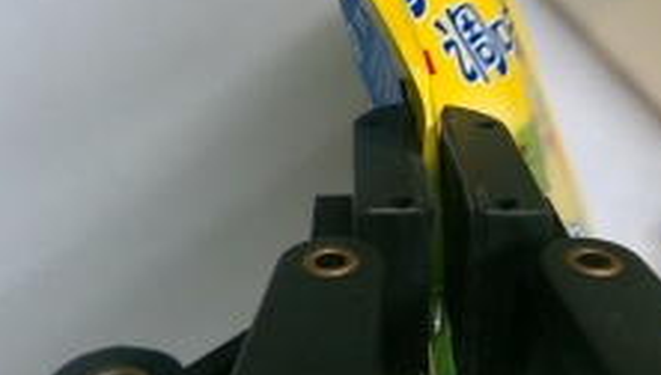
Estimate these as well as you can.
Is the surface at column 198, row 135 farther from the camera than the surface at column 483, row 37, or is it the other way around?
The surface at column 198, row 135 is more distant.
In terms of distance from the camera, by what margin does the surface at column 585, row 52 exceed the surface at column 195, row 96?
6.5 cm, approximately.
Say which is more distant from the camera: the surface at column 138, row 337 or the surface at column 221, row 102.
The surface at column 221, row 102 is further away.
